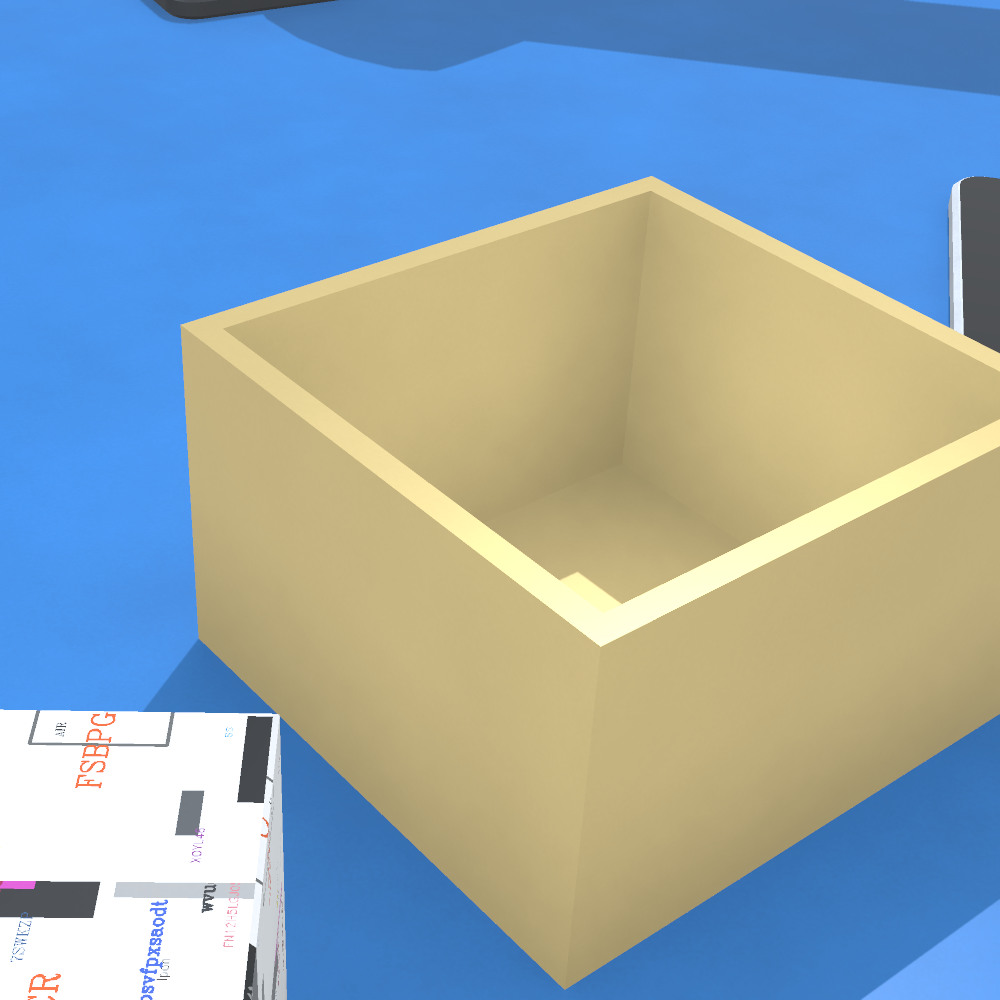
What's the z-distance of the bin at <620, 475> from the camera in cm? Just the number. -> 39.5
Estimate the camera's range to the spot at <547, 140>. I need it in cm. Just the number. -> 55.3
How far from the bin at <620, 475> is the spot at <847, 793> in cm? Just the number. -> 10.6
